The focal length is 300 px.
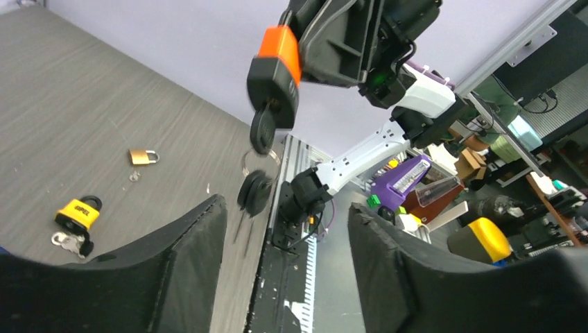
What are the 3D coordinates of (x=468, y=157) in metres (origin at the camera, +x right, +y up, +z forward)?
(2.101, 0.121, 3.585)

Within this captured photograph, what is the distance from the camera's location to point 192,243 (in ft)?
0.294

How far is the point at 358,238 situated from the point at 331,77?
0.140 m

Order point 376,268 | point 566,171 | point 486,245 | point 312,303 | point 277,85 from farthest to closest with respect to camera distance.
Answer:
point 566,171
point 486,245
point 312,303
point 277,85
point 376,268

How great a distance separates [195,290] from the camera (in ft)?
0.304

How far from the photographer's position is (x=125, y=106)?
2.204ft

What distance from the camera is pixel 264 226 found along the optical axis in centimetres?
67.9

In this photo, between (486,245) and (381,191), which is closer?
(381,191)

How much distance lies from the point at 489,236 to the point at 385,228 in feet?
9.594

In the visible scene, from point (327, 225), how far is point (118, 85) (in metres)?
0.615

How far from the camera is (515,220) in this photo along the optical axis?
2835 millimetres

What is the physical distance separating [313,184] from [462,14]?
523mm

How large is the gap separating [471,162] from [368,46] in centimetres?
391.2

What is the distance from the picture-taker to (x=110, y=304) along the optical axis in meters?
0.052

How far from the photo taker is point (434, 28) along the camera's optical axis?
710mm

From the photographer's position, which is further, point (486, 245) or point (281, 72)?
point (486, 245)

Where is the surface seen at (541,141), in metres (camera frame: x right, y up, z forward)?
(3.472, 0.354, 4.148)

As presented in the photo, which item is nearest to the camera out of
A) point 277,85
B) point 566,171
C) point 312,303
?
point 277,85

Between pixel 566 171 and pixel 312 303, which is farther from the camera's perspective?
pixel 566 171

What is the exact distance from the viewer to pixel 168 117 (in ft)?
2.375

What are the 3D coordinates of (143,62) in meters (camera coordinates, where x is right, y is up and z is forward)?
(-0.421, 0.292, 0.832)

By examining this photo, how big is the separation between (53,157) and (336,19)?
0.549 metres

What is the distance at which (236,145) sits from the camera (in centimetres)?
79.6
